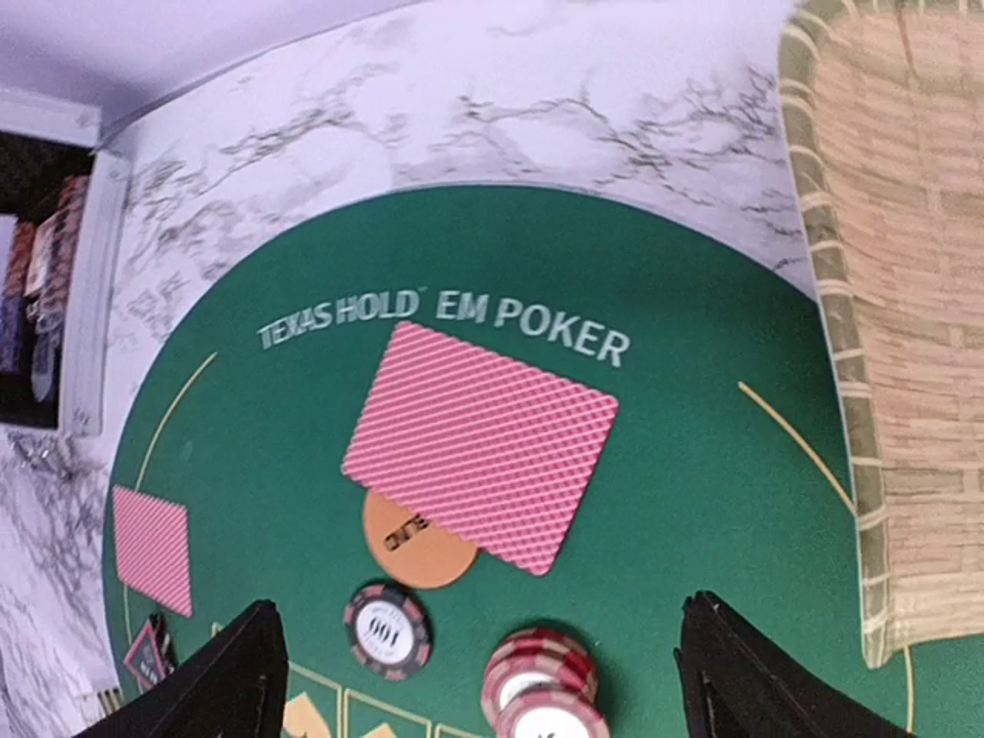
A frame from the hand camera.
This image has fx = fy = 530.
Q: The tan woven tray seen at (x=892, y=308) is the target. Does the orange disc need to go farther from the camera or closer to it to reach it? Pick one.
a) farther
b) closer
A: b)
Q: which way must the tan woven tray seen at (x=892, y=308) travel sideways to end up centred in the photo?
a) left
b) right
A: a)
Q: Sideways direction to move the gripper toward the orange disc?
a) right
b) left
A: b)
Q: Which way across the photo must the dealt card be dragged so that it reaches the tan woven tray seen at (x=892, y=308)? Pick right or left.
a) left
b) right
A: b)
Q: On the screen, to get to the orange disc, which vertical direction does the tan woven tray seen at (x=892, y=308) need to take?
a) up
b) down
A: b)
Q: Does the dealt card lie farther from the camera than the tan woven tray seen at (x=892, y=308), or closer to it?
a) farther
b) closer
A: a)
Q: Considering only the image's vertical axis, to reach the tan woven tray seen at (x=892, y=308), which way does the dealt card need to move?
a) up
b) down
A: a)
